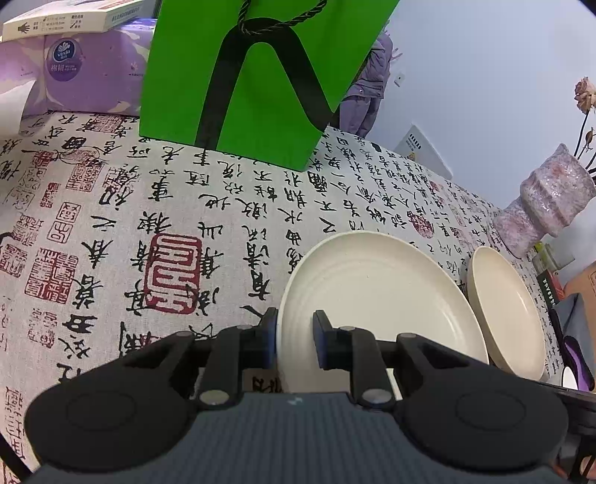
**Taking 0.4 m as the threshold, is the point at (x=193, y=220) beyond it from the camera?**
No.

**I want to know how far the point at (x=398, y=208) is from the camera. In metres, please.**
0.332 m.

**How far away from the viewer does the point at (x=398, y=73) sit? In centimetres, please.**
146.5 cm.

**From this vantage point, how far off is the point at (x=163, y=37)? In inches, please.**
6.1 in.

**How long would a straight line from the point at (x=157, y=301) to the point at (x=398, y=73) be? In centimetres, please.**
191.0 cm.

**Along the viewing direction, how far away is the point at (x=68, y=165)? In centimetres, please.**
16.9 cm.

